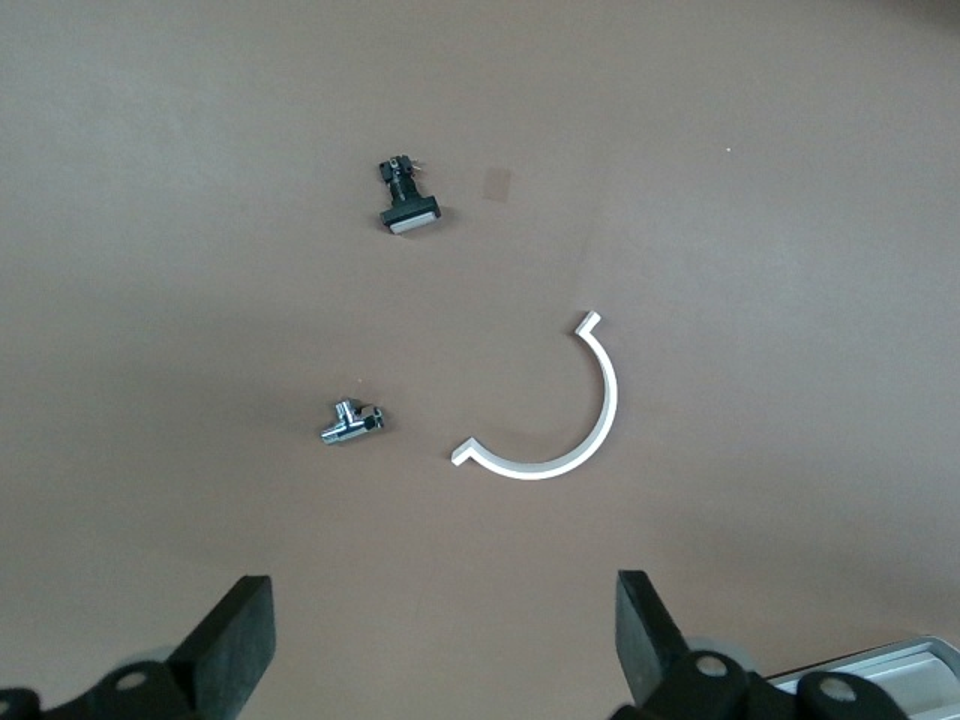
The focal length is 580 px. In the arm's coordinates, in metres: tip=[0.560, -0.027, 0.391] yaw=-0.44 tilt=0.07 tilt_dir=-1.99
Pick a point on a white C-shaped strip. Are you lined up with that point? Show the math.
White C-shaped strip: at (521, 471)
Where the gripper would land: (473, 365)
Error right in the picture ≈ 0.045 m
Error up in the picture ≈ -0.105 m
Picture right, in the arm's axes = (cos(yaw), sin(yaw)) = (cos(-0.44), sin(-0.44)) = (0.905, -0.426)
Picture up, in the arm's axes = (-sin(yaw), cos(yaw)) = (0.426, 0.905)
Move = error right * picture right + error up * picture up = 0.045 * (0.905, -0.426) + (-0.105) * (0.426, 0.905) = (-0.004, -0.114) m
New position = tip + move = (0.560, -0.027) + (-0.004, -0.114) = (0.556, -0.141) m
Length of the move = sqrt((-0.004)^2 + (-0.114)^2) = 0.114 m
Lined up (within 0.02 m)? 0.114 >= 0.02, so no
